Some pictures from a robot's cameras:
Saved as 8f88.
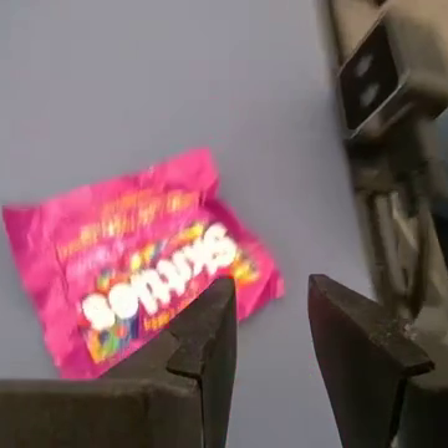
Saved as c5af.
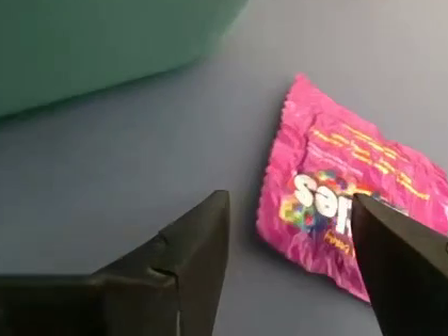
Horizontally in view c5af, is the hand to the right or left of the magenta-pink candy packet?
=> Left
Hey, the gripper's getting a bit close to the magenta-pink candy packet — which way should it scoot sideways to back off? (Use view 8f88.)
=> Right
